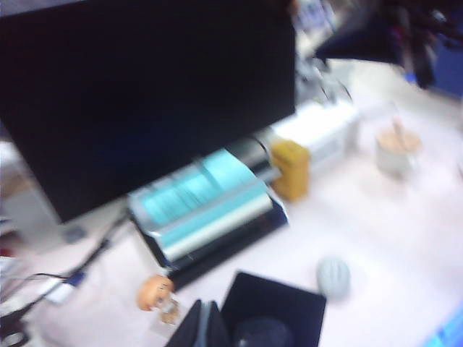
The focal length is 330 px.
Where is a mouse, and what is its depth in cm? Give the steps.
Position in the image: (333, 274)
Opposite edges: (333, 257), (333, 298)
Apparent size = 298 - 257 = 41 px
Actual size ≈ 7.1 cm
Depth = focal length · actual size / apparent size = 330 · 7.1 / 41 = 57.1 cm
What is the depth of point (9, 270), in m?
0.69
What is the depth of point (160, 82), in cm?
52.3
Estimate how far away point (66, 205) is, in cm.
53.7
